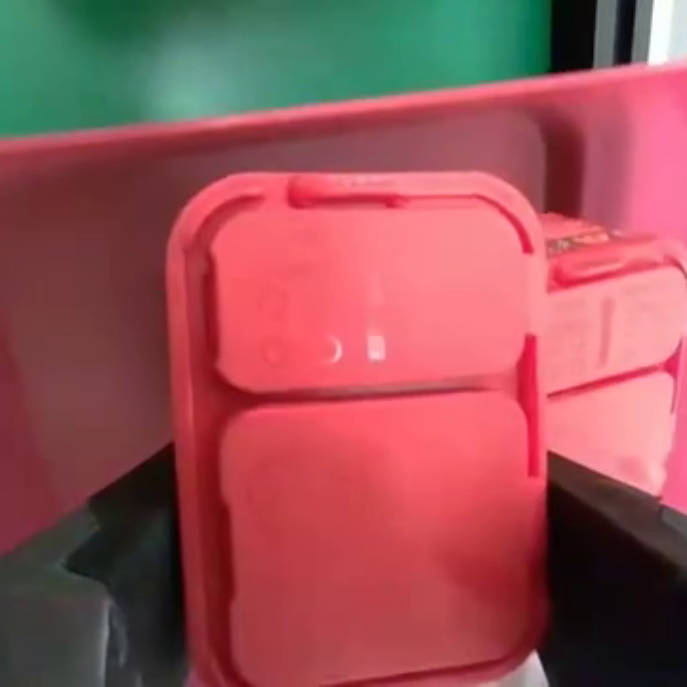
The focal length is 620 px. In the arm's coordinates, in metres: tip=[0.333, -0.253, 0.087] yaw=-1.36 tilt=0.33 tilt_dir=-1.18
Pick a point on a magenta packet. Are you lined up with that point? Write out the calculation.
Magenta packet: pixel (357, 420)
Going straight down, the gripper lands at: (354, 450)
Offset right in the picture ≈ -0.014 m
Offset up in the picture ≈ 0.020 m
Picture right, in the arm's axes = (cos(yaw), sin(yaw)) = (cos(-1.36), sin(-1.36)) = (0.209, -0.978)
Picture up, in the arm's axes = (-sin(yaw), cos(yaw)) = (0.978, 0.209)
Move = offset right · picture right + offset up · picture up = -0.014 · (0.209, -0.978) + 0.020 · (0.978, 0.209) = (0.017, 0.018) m
Target = tip + move = (0.333, -0.253) + (0.017, 0.018) = (0.350, -0.235) m
Length of the move = √(0.017² + 0.018²) = 0.025 m
Lined up (within 0.02 m)? 0.025 ≥ 0.02, so no
